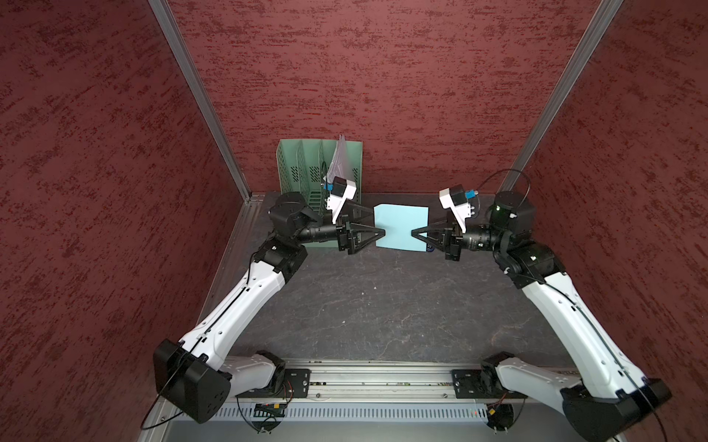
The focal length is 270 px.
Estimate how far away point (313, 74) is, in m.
0.857
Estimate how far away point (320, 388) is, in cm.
75.3
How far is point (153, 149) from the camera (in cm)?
71.8
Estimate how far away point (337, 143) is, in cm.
98.7
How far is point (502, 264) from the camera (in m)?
0.500
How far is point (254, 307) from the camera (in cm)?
47.3
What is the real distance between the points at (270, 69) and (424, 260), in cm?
84.4
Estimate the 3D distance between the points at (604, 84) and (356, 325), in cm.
101.2
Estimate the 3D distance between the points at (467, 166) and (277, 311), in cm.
94.4
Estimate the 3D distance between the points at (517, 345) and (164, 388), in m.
0.901
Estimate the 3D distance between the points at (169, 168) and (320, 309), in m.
0.626
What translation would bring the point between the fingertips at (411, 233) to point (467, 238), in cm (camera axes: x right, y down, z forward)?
10.4, 0.8, -5.2
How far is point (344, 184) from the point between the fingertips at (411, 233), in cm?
18.9
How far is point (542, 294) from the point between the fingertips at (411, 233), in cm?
26.1
